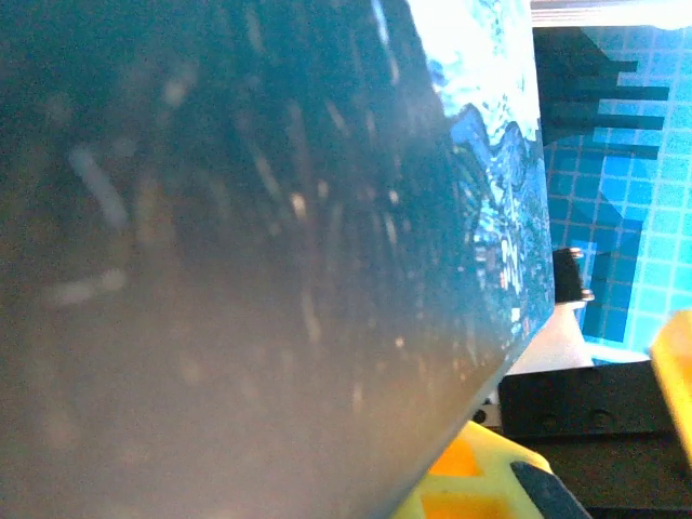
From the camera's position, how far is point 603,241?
1.982 ft

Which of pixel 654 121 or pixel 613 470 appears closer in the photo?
pixel 613 470

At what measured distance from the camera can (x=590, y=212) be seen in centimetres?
61.4

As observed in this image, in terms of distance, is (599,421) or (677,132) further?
(677,132)

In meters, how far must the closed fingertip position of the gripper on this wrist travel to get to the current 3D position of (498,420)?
0.086

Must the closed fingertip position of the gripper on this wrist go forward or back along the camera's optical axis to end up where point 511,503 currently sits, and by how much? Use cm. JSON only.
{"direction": "back", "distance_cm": 4.0}

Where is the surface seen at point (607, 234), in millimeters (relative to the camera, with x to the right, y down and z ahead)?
(378, -36, 604)

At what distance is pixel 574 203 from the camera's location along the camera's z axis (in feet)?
2.043

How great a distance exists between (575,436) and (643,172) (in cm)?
60.5

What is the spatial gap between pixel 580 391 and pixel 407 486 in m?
0.113

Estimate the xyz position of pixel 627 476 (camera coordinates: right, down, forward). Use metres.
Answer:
(0.085, 0.065, 0.125)

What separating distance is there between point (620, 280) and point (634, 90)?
0.280m

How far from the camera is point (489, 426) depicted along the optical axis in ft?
0.525

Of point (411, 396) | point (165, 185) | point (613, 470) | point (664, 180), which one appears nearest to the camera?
point (165, 185)

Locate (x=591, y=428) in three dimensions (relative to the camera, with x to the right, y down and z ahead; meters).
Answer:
(0.080, 0.055, 0.135)

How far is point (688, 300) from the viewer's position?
561 mm

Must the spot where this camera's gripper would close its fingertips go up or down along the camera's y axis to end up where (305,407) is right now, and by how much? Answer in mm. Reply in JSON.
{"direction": "up", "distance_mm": 19}

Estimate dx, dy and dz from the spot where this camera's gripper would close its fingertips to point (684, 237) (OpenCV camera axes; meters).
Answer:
(0.464, -0.064, 0.478)

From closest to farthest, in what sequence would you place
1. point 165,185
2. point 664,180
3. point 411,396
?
point 165,185 → point 411,396 → point 664,180

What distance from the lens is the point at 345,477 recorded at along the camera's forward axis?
0.045 metres

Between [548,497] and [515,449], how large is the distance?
0.46 inches

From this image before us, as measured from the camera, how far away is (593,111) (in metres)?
0.626

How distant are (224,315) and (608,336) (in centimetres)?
67.9

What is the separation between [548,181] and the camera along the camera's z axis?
63.9cm

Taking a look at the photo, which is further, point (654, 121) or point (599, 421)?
point (654, 121)

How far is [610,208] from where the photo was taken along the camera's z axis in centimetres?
60.6
